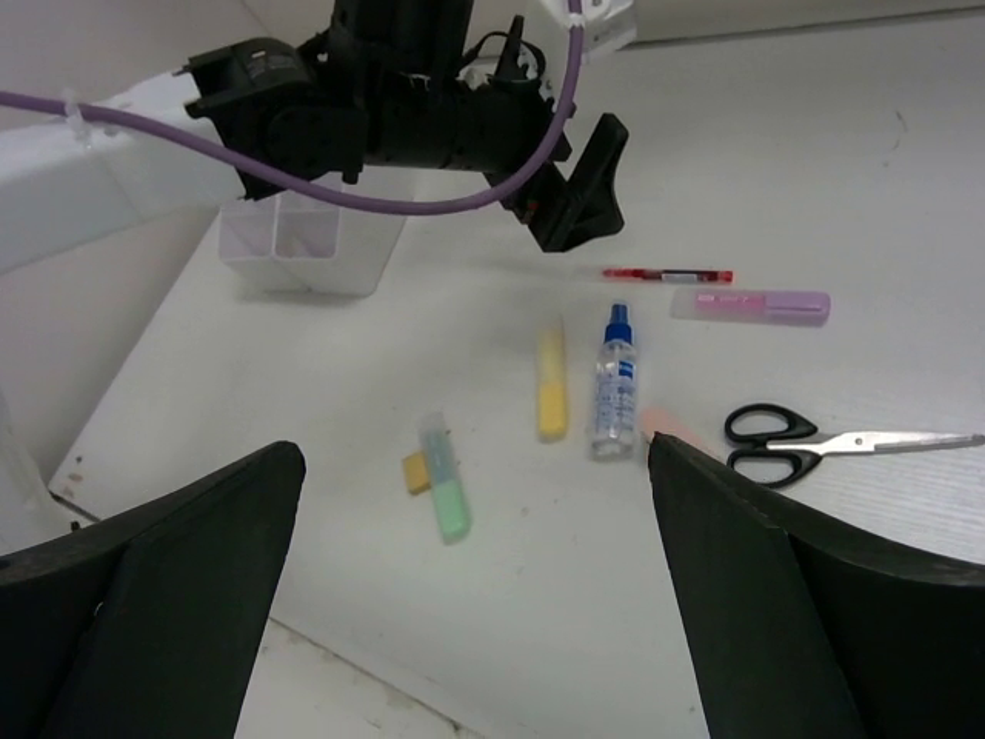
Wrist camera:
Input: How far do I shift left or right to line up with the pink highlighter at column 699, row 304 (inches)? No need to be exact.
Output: right by 7
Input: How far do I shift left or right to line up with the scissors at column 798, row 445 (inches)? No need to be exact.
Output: right by 9
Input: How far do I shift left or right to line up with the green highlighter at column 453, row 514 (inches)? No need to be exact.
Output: left by 1
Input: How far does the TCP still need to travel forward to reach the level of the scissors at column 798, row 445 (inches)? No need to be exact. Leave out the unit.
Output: 6
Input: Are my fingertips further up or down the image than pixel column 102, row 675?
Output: up
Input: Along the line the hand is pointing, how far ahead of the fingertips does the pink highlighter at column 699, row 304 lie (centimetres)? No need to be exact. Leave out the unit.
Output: 29
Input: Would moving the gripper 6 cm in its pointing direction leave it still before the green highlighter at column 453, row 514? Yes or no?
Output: yes
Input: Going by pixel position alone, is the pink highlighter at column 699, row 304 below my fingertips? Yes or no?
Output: no
